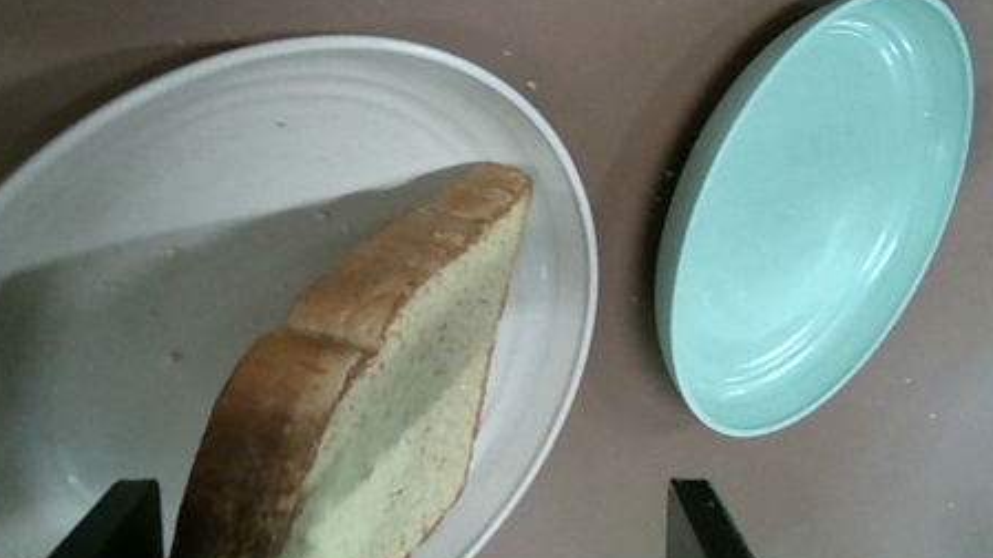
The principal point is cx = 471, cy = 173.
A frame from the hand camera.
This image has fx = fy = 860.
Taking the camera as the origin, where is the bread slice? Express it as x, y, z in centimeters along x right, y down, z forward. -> (-2.5, 4.8, 16.5)
